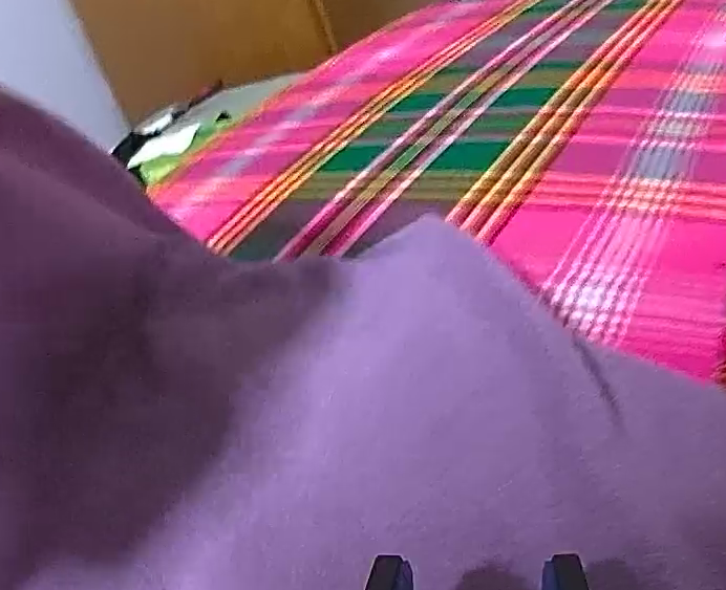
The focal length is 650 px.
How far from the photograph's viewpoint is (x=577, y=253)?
23.3 centimetres

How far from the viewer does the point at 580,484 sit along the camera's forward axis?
0.447ft

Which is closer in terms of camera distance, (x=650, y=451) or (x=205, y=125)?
(x=650, y=451)

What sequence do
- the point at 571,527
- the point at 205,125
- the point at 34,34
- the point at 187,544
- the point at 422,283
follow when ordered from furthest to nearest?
the point at 34,34, the point at 205,125, the point at 422,283, the point at 187,544, the point at 571,527

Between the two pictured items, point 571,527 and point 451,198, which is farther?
point 451,198

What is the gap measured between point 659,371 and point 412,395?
67 mm

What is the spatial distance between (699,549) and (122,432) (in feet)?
0.530

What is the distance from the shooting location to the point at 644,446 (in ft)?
0.452

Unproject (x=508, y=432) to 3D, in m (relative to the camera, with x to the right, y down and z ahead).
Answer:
(0.036, 0.034, 0.155)

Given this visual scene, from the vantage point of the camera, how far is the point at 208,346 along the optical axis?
207mm

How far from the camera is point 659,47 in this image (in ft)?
1.274

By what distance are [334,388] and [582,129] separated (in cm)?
20.9

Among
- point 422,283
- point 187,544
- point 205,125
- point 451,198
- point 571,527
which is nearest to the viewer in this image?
point 571,527

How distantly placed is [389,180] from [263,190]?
0.091 metres

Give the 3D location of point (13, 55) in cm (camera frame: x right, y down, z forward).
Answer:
(-92.1, -64.7, 143.0)

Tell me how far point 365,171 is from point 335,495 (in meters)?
0.231

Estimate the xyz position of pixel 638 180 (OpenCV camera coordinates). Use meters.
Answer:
(0.116, -0.053, 0.260)

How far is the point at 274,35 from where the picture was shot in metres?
1.170

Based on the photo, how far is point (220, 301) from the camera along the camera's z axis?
0.220 meters

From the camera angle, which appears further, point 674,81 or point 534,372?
point 674,81

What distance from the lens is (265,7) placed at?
44.88 inches

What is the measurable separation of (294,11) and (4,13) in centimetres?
88.0

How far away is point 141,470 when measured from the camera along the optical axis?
17.9 centimetres
